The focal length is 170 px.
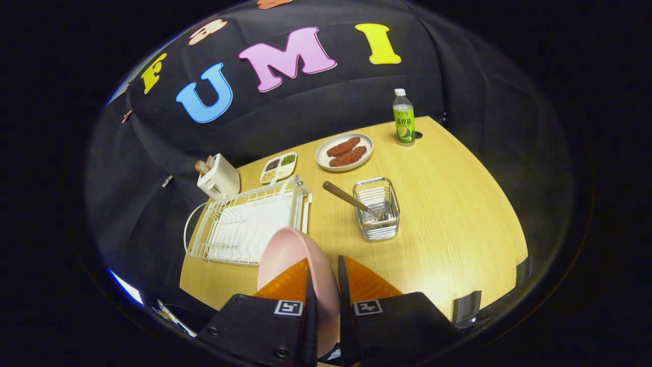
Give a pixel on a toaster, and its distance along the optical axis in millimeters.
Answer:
[218,175], 514 millimeters

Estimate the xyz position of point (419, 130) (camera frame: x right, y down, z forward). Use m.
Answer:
(0.341, -0.261, 0.527)

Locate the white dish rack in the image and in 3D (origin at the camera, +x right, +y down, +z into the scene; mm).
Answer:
[244,224], at (-269, 124, 469)

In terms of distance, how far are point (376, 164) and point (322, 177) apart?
172 millimetres

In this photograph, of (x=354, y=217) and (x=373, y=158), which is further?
(x=373, y=158)

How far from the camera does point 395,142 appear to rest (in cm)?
52.4

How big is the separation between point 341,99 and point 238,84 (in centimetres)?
46.3

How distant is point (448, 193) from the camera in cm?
32.6

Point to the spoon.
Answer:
[351,199]

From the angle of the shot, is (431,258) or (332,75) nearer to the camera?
(431,258)

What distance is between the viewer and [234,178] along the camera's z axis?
1.983ft

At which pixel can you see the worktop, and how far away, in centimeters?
(448, 214), 29.3 centimeters

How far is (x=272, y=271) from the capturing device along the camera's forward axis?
20.2cm

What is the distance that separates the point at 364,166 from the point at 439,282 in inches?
15.87

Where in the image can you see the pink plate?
(285, 255)

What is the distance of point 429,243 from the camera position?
0.884 ft

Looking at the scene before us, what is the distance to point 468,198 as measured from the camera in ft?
0.963

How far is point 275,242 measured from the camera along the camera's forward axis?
21.4cm

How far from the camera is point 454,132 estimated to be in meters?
0.721

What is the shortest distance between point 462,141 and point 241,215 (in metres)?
1.159

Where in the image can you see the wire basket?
[378,209]

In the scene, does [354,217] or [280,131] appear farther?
[280,131]

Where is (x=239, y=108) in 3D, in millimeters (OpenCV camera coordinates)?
(-403, -416, 577)
